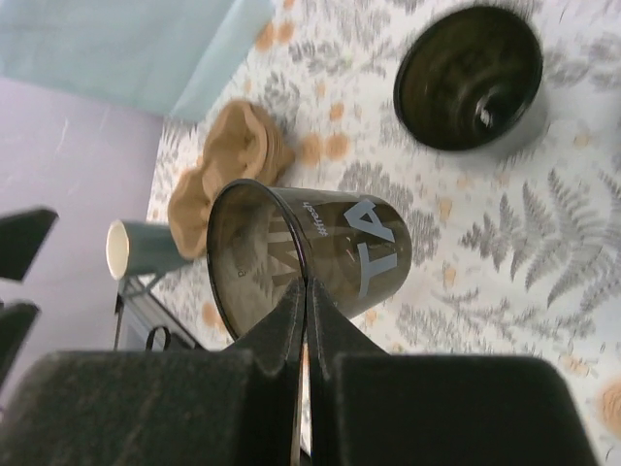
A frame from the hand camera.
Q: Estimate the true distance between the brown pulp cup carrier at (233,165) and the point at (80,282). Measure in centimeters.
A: About 47 centimeters
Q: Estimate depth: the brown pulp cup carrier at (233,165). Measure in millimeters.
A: About 478 millimeters
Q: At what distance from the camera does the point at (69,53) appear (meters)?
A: About 0.42 meters
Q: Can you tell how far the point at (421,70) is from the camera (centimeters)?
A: About 26 centimeters
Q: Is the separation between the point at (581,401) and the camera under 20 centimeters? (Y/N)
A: N
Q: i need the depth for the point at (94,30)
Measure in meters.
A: About 0.41 meters
